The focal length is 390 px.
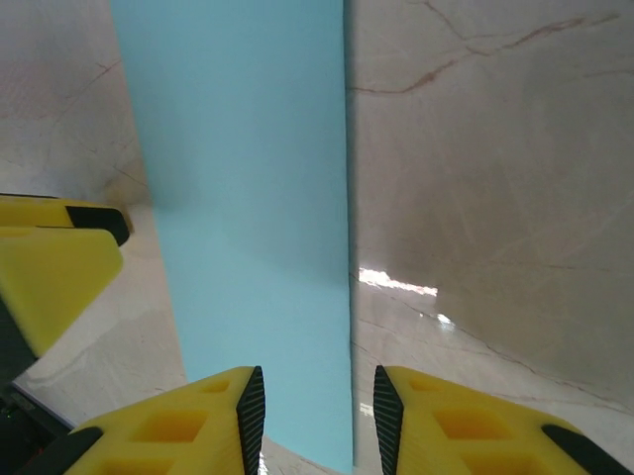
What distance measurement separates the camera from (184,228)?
15.5cm

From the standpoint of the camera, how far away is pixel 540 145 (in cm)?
7.9

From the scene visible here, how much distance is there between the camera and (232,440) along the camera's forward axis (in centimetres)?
6.5

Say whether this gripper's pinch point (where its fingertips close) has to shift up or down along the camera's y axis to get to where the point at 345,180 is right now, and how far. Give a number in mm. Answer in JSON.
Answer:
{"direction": "up", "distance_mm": 51}

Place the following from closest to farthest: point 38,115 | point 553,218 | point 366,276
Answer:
1. point 553,218
2. point 366,276
3. point 38,115

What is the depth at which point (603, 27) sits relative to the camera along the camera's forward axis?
0.224ft

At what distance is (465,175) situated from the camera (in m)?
0.09

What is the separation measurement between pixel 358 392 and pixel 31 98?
20.5cm

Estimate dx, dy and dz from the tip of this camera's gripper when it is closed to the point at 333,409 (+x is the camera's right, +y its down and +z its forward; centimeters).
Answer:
(0.6, 2.7, 4.8)

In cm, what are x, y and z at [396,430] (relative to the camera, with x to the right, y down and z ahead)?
(1.5, 3.5, 7.0)

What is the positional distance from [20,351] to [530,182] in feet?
0.46

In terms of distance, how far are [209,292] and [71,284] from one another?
0.05 m

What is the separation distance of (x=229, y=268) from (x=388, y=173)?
7.5 centimetres

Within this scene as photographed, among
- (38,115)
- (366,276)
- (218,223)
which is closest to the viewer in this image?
(366,276)

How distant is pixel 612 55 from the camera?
0.07 m

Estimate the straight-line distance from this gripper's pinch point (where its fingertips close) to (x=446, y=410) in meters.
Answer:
0.03

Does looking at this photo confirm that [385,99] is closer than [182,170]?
Yes

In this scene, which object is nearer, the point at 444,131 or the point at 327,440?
the point at 444,131

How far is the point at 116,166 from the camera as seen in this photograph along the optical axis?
16.8 cm

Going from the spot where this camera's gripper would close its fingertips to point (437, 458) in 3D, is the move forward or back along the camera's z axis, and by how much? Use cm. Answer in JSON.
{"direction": "back", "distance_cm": 3.9}

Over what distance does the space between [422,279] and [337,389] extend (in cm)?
5.7

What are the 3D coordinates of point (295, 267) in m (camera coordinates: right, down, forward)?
(-0.005, 0.009, 0.128)

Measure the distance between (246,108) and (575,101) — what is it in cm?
8.4

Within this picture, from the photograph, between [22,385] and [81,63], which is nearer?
[81,63]

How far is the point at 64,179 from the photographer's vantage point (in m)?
0.20

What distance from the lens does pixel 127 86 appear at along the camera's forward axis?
0.480 ft

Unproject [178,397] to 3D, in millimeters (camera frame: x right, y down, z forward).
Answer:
(-25, 30, 73)
